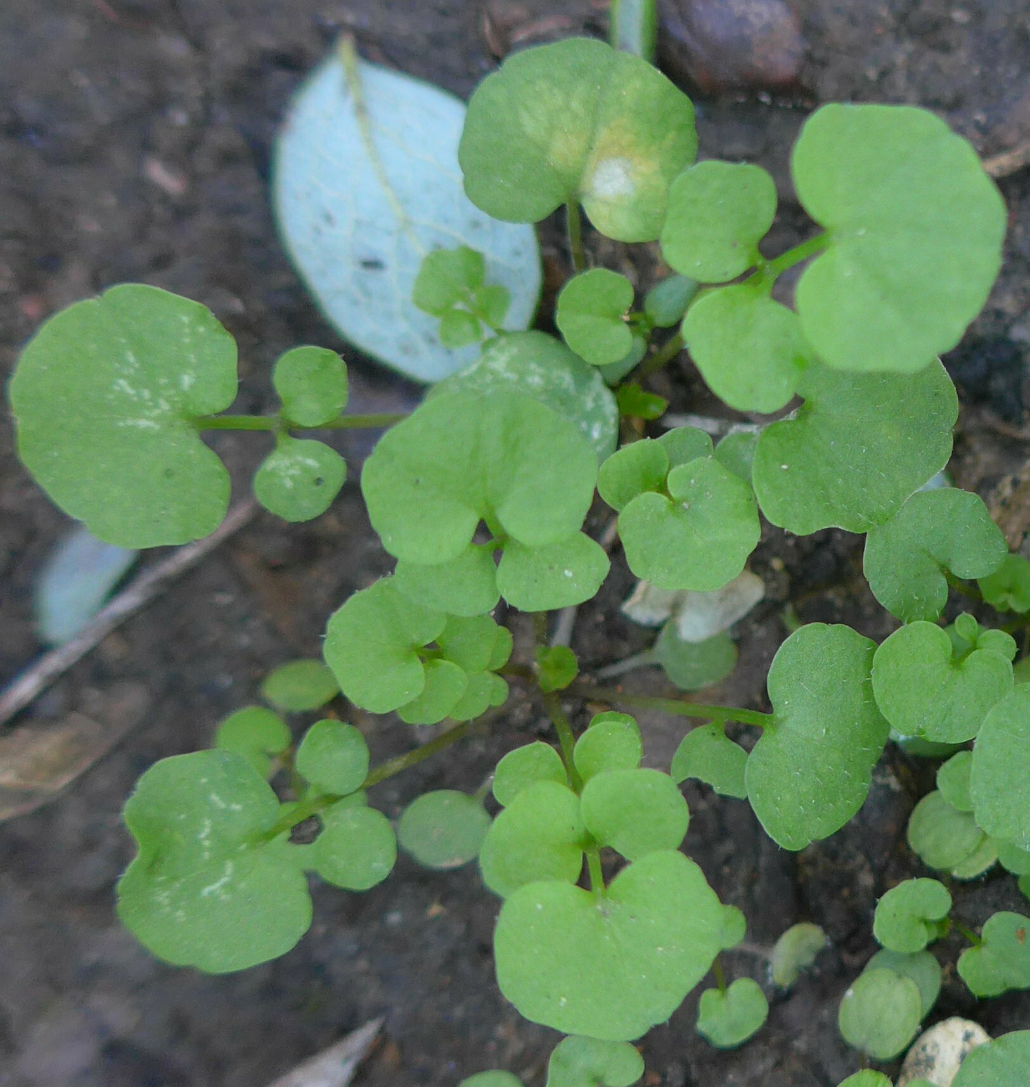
Query: How wide does the hand have to open to take the green plant seen at (x=535, y=556)?
(A) 5.7 centimeters
(B) 11.8 centimeters
Result: (A) 5.7 centimeters
Query: Depth estimate for the green stem seen at (x=284, y=425), please.
(A) 15.4 centimeters
(B) 10.3 centimeters
(C) 23.0 centimeters
(D) 6.9 centimeters
Result: (D) 6.9 centimeters
Query: Estimate the camera's range to the green plant seen at (x=535, y=556).
(A) 11.3 centimeters
(B) 6.5 centimeters
Result: (B) 6.5 centimeters
Query: How far from the green stem seen at (x=284, y=425) is the green plant seen at (x=535, y=556)?
(A) 3.0 centimeters
(B) 1.6 centimeters
Result: (B) 1.6 centimeters
